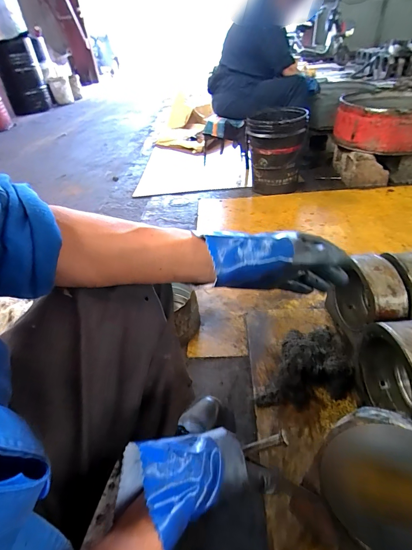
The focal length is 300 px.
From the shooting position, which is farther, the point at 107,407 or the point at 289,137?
the point at 289,137

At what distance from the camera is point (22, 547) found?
0.232m

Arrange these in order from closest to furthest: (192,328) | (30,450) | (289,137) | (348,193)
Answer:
(30,450) < (192,328) < (289,137) < (348,193)

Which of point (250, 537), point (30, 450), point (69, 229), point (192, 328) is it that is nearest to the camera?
point (30, 450)

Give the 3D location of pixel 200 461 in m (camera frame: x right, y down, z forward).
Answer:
(-0.006, 0.210, 0.334)

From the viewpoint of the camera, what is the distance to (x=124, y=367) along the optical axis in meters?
0.396

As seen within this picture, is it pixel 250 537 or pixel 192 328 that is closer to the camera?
pixel 250 537

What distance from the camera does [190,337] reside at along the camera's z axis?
0.908m

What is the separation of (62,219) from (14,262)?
0.224 feet

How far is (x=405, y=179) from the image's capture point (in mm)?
1661

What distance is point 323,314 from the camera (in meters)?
0.958

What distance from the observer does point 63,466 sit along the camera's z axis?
1.132ft

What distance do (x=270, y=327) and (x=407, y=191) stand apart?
49.60 inches

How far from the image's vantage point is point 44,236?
0.309 m

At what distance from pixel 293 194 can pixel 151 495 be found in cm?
157.2

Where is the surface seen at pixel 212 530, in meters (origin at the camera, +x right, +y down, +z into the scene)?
(0.011, 0.457, 0.532)

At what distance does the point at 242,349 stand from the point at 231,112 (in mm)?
1631

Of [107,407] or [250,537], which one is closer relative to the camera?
[107,407]

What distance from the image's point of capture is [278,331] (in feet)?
2.970

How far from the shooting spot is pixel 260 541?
0.533 meters

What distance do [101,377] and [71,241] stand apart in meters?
0.179

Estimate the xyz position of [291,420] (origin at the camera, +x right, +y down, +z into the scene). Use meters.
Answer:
(0.202, 0.342, 0.699)

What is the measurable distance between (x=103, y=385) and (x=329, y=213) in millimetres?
1390
